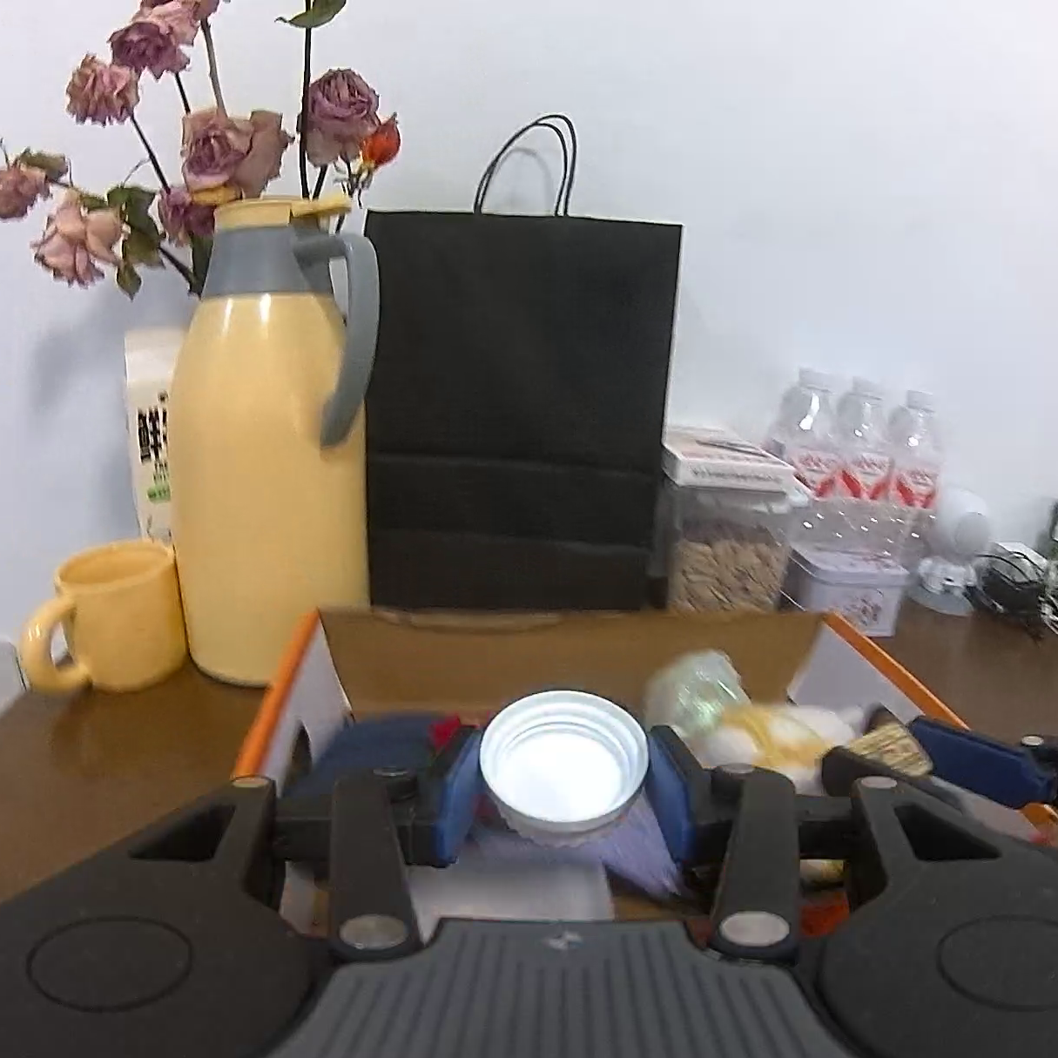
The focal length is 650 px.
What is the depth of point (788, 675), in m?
0.425
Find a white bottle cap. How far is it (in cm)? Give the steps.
Location: (564, 767)
Opposite edges: (489, 790), (644, 732)
Size in the image = sqrt((644 - 489)**2 + (790 - 732)**2) = 165 px
True size ~ 3.5 cm
Distance = focal length * true size / size in the image = 650 * 3.5 / 165 = 13.8 cm
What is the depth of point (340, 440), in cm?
36.7
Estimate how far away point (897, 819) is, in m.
0.081
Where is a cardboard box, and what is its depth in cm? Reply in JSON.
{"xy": [571, 645], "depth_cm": 38.8}
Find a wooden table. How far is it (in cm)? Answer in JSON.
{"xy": [49, 785], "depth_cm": 27.0}
